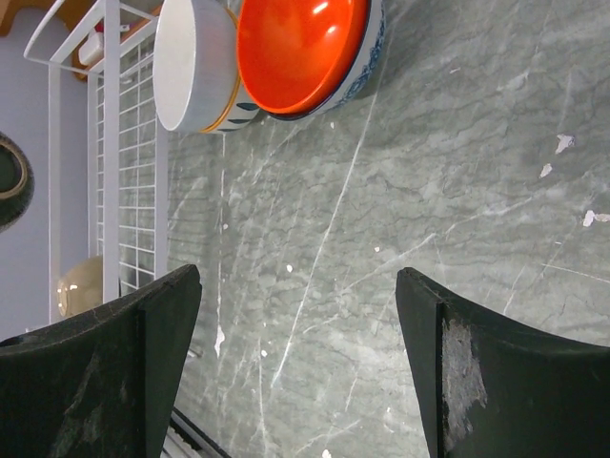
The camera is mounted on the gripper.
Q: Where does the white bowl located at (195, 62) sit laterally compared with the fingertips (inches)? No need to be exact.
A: Left by 3 in
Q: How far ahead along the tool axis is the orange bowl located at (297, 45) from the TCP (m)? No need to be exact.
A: 0.19 m
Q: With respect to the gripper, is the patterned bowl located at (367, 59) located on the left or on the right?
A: Right
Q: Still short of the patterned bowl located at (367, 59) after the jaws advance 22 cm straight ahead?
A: No
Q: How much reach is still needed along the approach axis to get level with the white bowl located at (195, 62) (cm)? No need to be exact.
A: 19 cm
